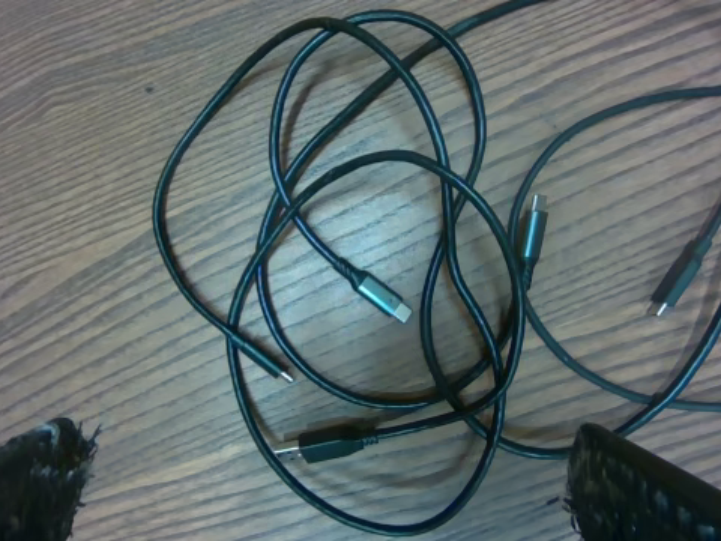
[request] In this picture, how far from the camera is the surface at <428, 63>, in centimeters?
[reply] 24.2 cm
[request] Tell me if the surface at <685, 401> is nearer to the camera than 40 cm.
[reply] yes
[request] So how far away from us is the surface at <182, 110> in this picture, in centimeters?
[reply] 24.9 cm
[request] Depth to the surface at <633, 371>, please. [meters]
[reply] 0.230 m
